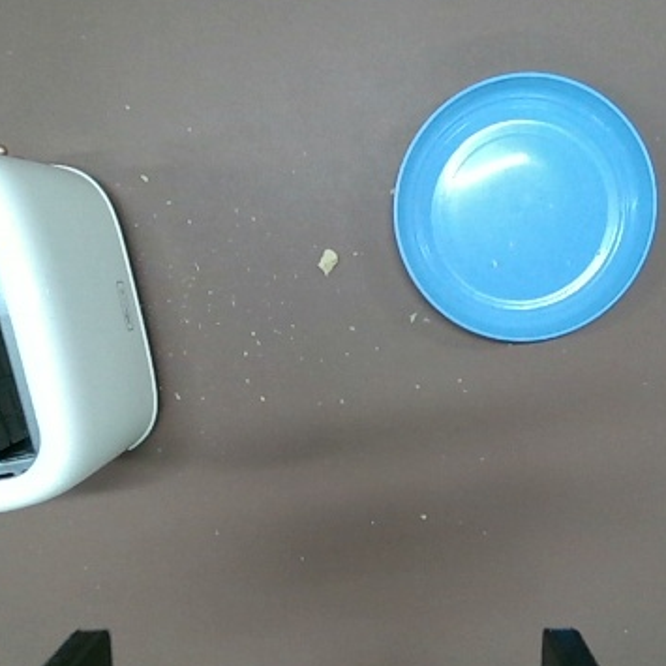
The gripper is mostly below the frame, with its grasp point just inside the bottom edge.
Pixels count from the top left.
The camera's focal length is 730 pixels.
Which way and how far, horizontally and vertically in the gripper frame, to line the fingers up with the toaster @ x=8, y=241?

20.5 cm to the left / 11.4 cm up.

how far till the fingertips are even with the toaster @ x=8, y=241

Approx. 26.9 cm.

